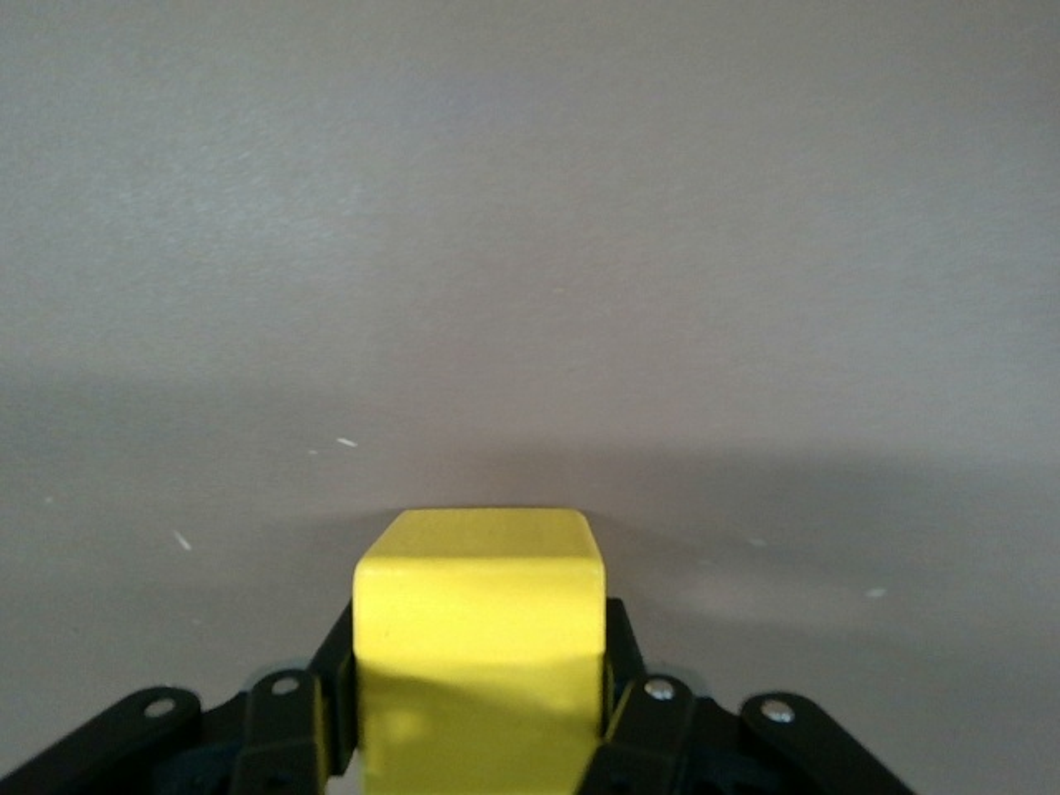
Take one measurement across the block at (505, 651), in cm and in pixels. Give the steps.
True size ≈ 4.8 cm
Edge pixels: (355, 651), (603, 651)
Size in pixels = 603 - 355 = 248 px
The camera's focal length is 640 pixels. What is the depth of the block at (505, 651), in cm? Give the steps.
Distance = focal length × true size / size in pixels = 640 × 4.8 / 248 = 12.4 cm
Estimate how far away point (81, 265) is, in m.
0.170
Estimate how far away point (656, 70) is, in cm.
16.5
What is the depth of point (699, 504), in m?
0.175
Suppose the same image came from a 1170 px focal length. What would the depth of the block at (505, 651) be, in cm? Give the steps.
Distance = focal length × true size / size in pixels = 1170 × 4.8 / 248 = 22.6 cm
